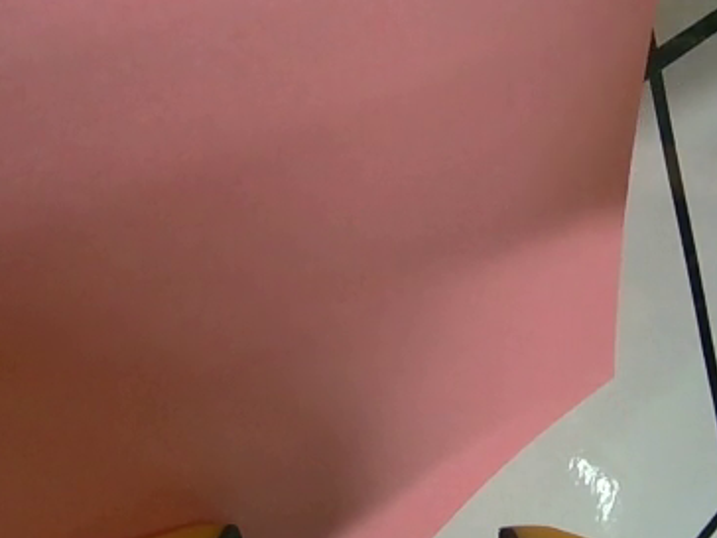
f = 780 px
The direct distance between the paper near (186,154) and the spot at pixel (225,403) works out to 0.028 meters.
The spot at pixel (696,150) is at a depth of 0.147 meters.
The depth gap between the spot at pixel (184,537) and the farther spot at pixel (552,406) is 0.045 meters.
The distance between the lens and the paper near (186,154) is 0.082 meters.
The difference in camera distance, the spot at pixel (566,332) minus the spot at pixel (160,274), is 0.048 meters.
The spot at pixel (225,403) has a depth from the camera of 0.088 meters.
